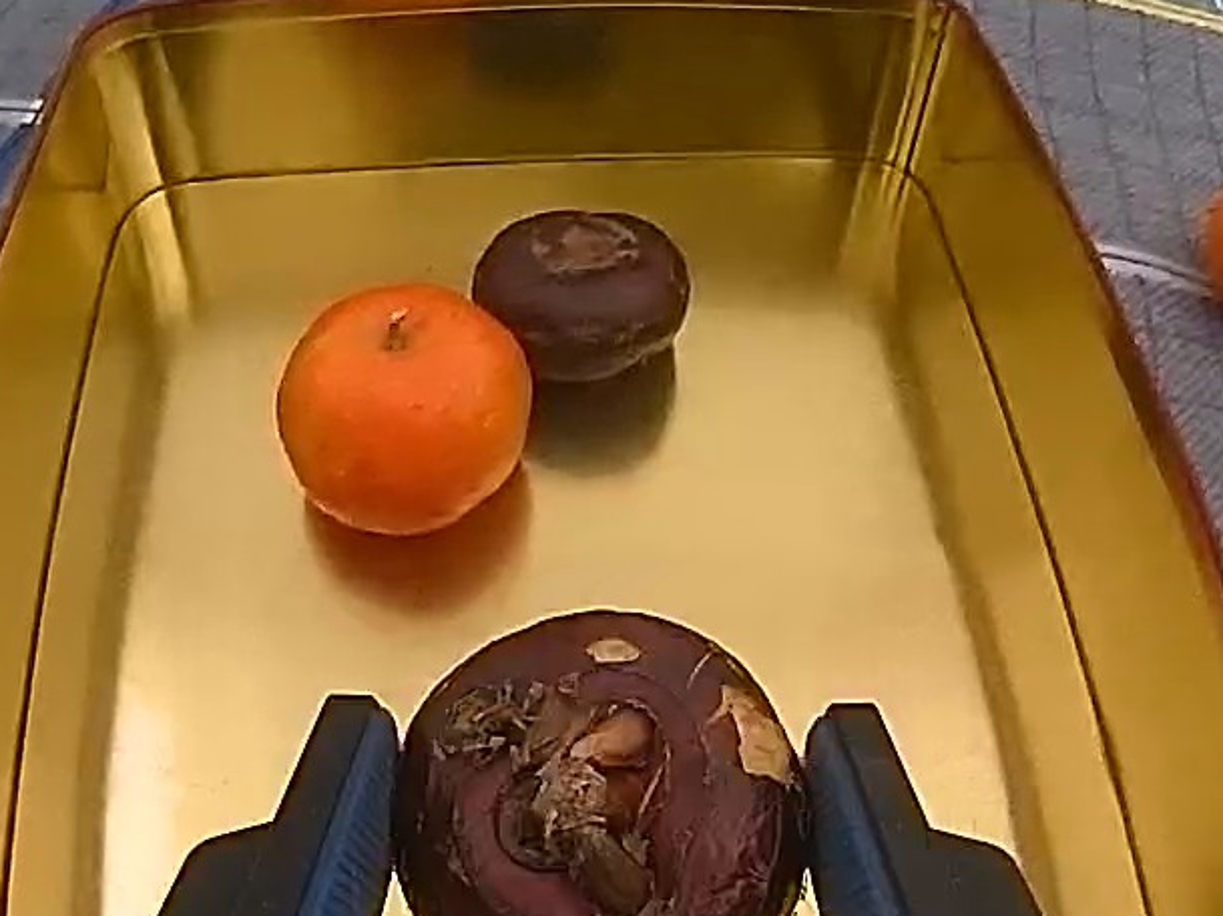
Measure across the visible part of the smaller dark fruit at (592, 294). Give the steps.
Actual span ≈ 3.5 cm
Opposite edges: (528, 215), (645, 360)
Span in the image = √((645 - 528)² + (360 - 215)²) = 186 px
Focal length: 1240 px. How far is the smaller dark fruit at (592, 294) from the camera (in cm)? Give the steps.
Depth = focal length · actual span / span in the image = 1240 · 3.5 / 186 = 23.3 cm
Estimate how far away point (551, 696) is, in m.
0.11
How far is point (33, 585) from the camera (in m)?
0.19
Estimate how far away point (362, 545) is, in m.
0.21
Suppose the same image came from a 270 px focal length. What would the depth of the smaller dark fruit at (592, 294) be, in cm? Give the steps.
Depth = focal length · actual span / span in the image = 270 · 3.5 / 186 = 5.1 cm
